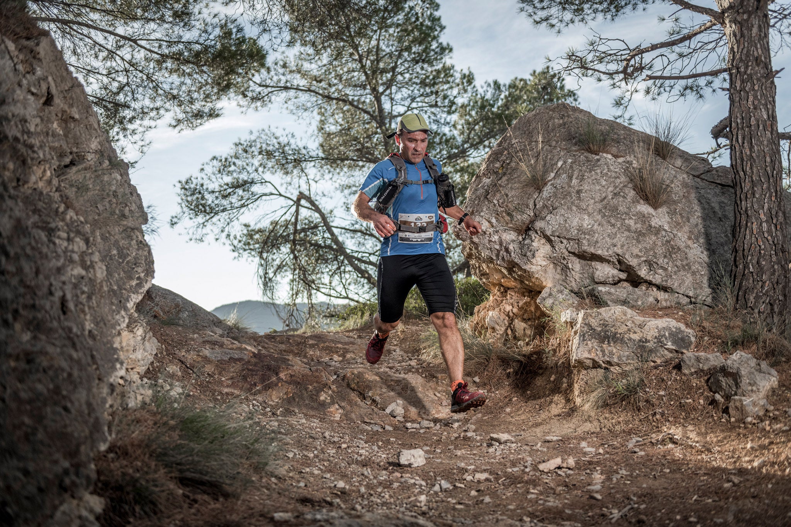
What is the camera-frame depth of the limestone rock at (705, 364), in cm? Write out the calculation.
Edges: (681, 369), (723, 359)
True span across the line of sight ~ 36.6 cm
Apparent span = sqrt((723 - 681)**2 + (369 - 359)**2) = 43 px
Focal length ~ 560 px
Depth = focal length * true span / apparent span = 560 * 36.6 / 43 = 476.7 cm
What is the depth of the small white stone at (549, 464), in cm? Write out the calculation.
Edges: (539, 469), (561, 460)
True span across the line of sight ~ 17.4 cm
Apparent span = sqrt((561 - 539)**2 + (469 - 460)**2) = 24 px
Depth = focal length * true span / apparent span = 560 * 17.4 / 24 = 406.0 cm
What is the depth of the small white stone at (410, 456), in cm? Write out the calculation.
Edges: (398, 458), (425, 458)
True span across the line of sight ~ 19.6 cm
Apparent span = 425 - 398 = 27 px
Depth = focal length * true span / apparent span = 560 * 19.6 / 27 = 406.5 cm
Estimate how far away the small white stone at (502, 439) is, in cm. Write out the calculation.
Edges: (490, 438), (513, 438)
True span across the line of sight ~ 19.7 cm
Apparent span = 513 - 490 = 23 px
Depth = focal length * true span / apparent span = 560 * 19.7 / 23 = 479.7 cm
